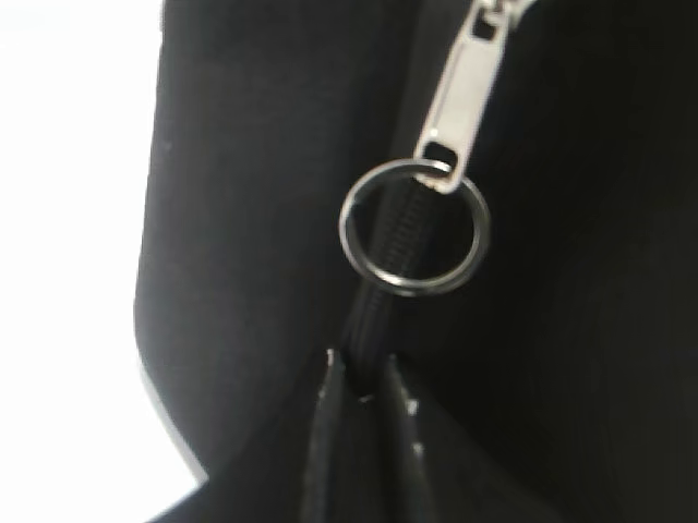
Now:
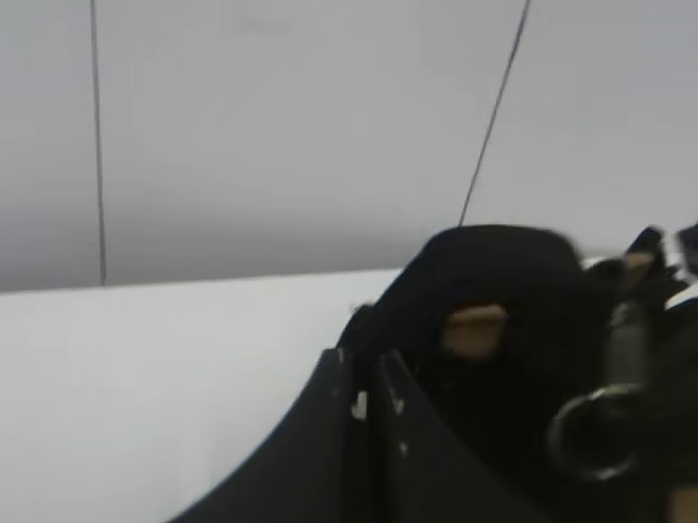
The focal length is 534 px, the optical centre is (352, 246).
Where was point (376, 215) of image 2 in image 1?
out of view
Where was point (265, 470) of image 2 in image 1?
on the gripper
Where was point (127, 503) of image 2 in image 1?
out of view
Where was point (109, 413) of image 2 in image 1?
out of view
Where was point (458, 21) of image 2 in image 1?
out of view
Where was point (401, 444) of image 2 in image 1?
on the gripper
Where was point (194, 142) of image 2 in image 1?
out of view
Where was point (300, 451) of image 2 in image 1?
on the gripper
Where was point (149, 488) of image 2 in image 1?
out of view
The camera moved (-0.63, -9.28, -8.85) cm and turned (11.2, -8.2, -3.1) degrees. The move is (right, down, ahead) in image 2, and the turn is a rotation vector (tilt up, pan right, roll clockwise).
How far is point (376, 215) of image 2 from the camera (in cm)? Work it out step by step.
In image 1: out of view, so can't triangulate
Depth: about 58.7 cm
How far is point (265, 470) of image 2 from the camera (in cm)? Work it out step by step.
In image 1: it moves with the camera, so can't triangulate
Depth: about 7.2 cm
